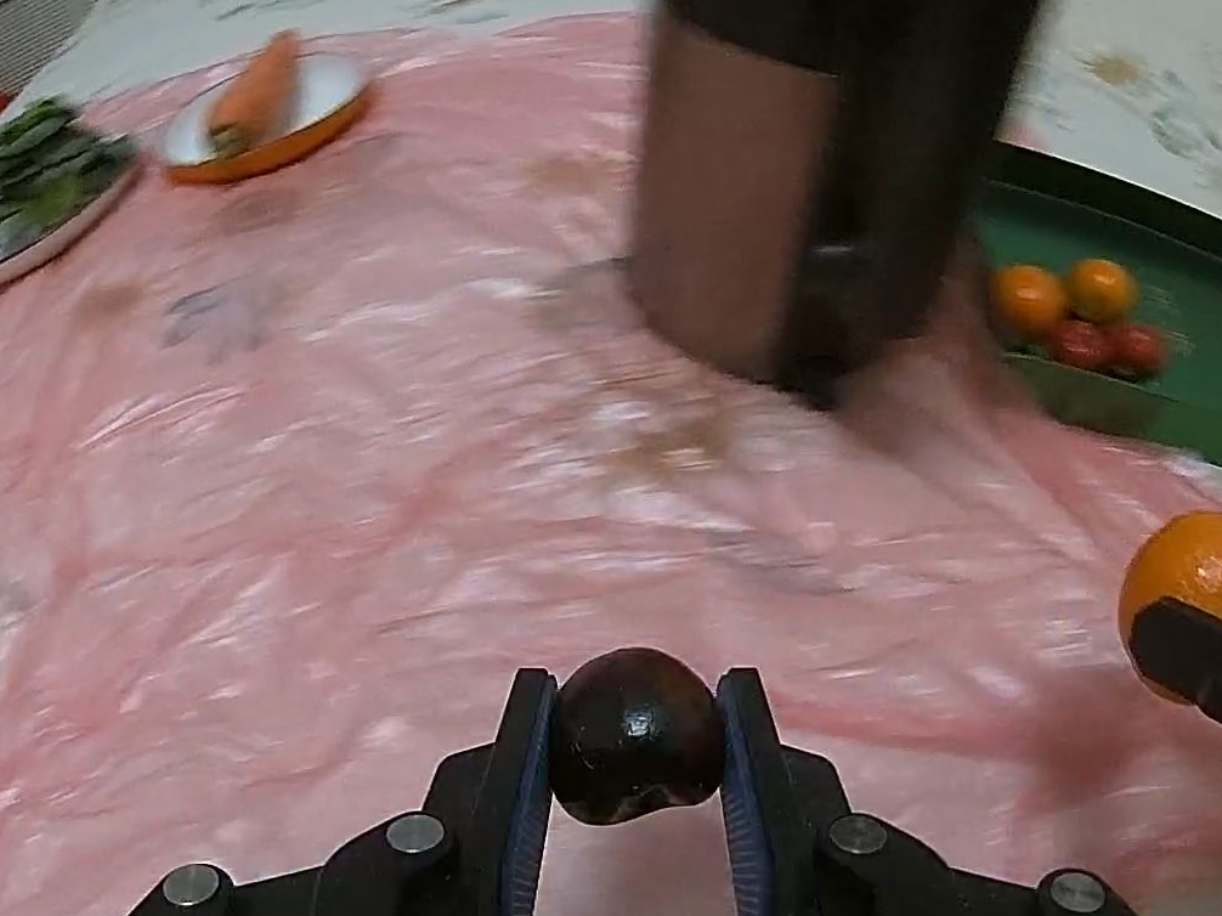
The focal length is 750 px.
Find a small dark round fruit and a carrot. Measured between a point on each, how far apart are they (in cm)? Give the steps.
Small dark round fruit: at (635, 730), depth ≈ 10.3 cm
Carrot: at (250, 111), depth ≈ 40.5 cm
Gap in the image plane ≈ 38.9 cm
Depth gap = 40.5 - 10.3 = 30.2 cm
Distance = √(gap in the image plane² + depth gap²) = √(38.9² + 30.2²) = 49.2 cm
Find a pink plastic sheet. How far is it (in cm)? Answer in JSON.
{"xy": [224, 521], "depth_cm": 26.6}
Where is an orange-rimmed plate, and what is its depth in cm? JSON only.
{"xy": [332, 89], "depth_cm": 46.3}
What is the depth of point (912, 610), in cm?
24.0
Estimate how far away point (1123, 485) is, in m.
0.276
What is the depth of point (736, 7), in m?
0.199
